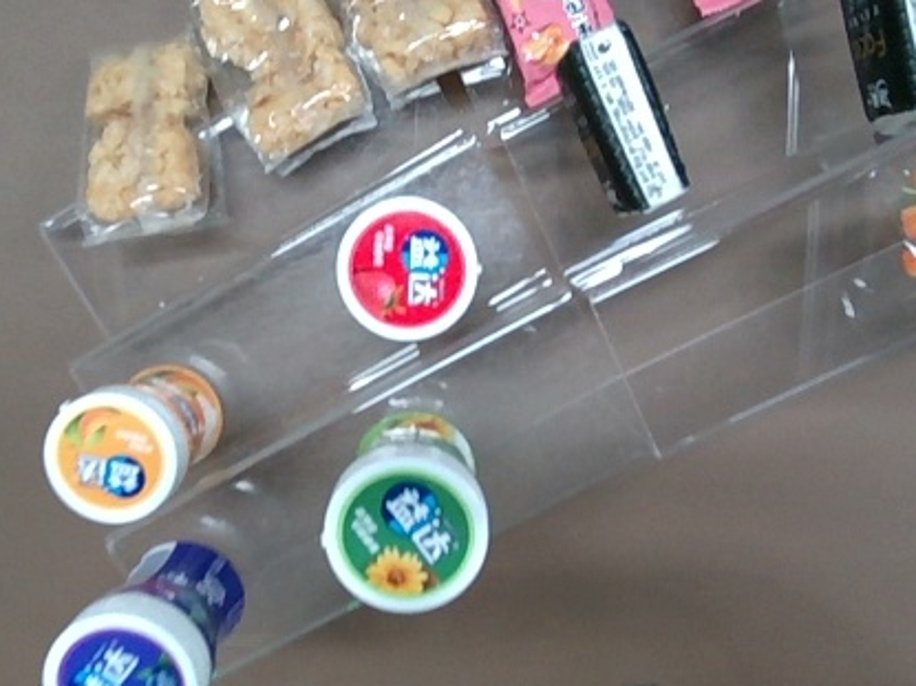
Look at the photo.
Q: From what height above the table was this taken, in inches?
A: 19.7
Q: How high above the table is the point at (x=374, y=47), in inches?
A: 1.9
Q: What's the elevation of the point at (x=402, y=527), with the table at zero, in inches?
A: 9.2
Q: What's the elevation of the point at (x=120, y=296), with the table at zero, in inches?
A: 0.0
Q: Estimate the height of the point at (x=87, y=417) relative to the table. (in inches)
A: 6.8
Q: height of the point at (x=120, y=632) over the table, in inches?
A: 9.1
